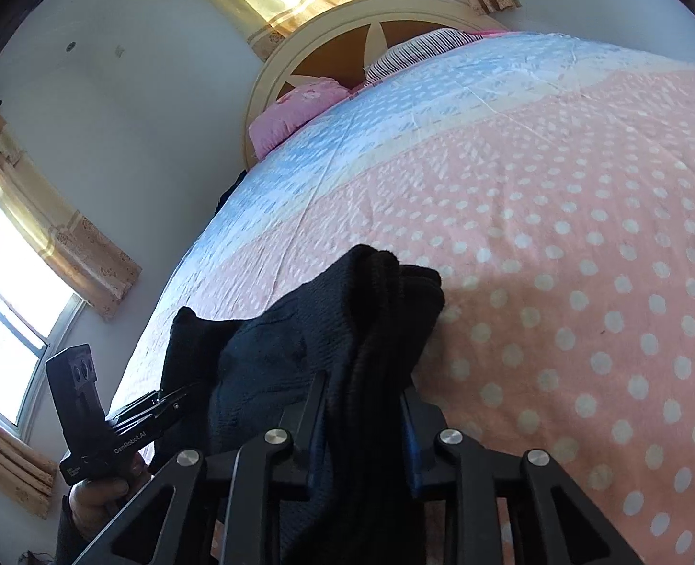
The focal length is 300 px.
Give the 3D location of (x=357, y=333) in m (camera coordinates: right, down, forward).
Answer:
(0.004, 0.020, 0.113)

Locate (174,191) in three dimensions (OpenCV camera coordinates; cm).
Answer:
(-132.2, -71.0, 189.5)

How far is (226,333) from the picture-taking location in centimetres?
25.4

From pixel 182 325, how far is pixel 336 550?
243mm

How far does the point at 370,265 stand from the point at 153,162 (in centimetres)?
243.6

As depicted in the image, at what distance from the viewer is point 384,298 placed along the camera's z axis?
12.0 centimetres

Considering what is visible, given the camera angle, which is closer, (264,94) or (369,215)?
(369,215)

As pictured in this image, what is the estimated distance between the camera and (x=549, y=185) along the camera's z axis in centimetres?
15.4

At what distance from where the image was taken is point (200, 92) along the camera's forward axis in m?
1.596

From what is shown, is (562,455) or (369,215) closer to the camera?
(562,455)

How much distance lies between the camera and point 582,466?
0.210 ft

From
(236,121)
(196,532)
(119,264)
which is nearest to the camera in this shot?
(196,532)

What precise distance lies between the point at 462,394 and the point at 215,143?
233.8cm

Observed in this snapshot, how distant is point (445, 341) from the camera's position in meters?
0.137

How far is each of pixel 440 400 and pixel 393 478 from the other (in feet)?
0.147

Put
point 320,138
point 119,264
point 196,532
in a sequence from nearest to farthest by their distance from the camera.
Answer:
point 196,532 → point 320,138 → point 119,264

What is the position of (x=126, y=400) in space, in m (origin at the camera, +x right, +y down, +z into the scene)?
(-0.503, 0.251, 0.485)

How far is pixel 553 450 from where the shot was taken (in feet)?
0.249

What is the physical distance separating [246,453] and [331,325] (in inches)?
2.56

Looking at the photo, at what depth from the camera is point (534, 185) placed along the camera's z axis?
0.164 meters

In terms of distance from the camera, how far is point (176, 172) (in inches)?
76.70

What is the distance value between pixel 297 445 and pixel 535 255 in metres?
0.141

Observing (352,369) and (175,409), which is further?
(175,409)
